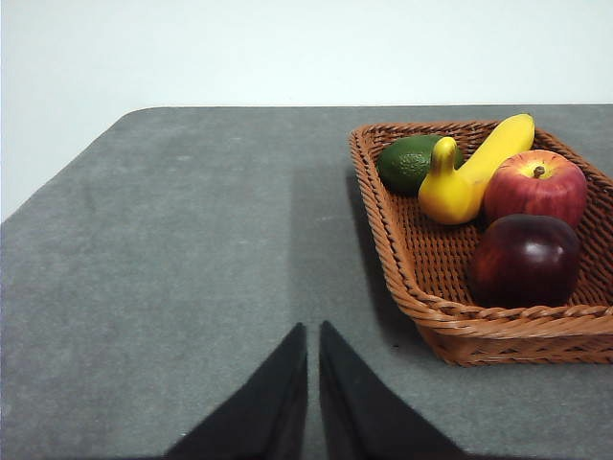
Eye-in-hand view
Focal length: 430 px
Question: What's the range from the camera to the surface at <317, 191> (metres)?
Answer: 0.460 metres

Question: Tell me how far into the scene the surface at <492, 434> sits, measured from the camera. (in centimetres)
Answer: 22.8 centimetres

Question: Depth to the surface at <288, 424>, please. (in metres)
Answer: 0.087 metres

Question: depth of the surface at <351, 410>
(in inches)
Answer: 3.1 inches

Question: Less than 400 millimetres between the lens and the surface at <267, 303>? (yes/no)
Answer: Yes

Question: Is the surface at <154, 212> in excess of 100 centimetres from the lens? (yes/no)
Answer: No

